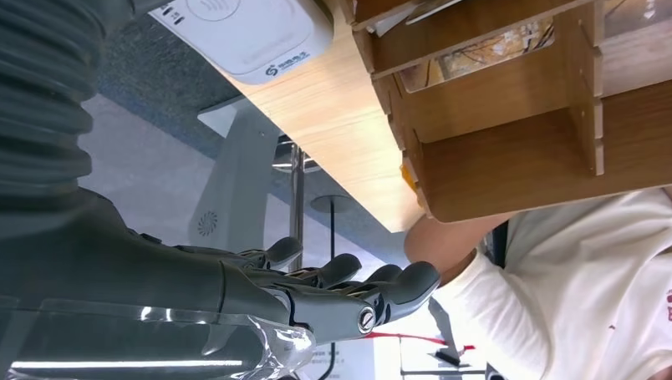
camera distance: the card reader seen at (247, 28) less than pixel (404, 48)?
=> No.
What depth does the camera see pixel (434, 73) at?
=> Looks like 22.9 centimetres.
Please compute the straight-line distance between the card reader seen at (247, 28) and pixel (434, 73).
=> They're about 12.4 centimetres apart.
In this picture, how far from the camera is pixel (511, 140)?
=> Around 24.2 centimetres.
